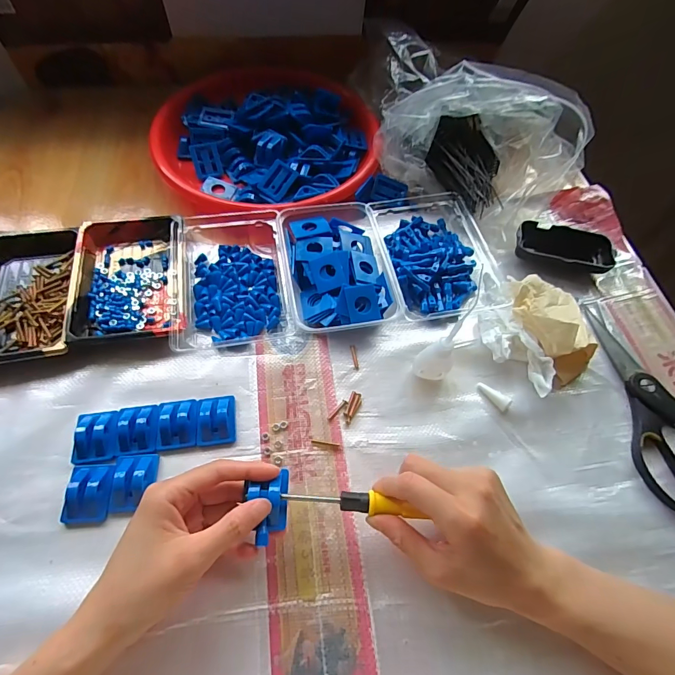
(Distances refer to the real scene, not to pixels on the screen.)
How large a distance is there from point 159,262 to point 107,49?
39.3 cm

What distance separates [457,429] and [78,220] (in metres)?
0.513

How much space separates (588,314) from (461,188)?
21.1 cm

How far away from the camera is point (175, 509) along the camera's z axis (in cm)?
27.2

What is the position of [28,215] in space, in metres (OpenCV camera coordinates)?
(-0.385, -0.152, 0.492)

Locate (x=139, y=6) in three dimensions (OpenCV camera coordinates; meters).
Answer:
(-0.282, -0.472, 0.563)

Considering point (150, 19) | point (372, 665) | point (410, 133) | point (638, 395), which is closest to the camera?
point (372, 665)

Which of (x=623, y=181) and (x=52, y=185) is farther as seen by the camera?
(x=623, y=181)

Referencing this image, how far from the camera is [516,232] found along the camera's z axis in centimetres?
47.7

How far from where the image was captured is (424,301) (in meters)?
0.429

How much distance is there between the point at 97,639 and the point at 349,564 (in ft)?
0.559

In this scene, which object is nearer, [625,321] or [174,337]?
[174,337]

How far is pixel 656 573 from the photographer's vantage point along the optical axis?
12.59 inches

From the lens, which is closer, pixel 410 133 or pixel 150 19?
pixel 410 133

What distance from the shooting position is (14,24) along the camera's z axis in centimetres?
54.9

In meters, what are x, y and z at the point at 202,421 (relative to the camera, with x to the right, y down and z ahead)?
(-0.121, 0.076, 0.354)

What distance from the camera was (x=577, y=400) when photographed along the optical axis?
396mm

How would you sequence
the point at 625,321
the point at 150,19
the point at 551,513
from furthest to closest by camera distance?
1. the point at 150,19
2. the point at 625,321
3. the point at 551,513

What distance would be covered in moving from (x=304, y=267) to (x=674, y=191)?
1.197 metres

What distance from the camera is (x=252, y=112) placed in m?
0.536

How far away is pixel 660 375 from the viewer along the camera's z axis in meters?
0.414

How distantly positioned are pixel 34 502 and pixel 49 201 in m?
0.376

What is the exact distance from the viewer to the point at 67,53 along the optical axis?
587 mm
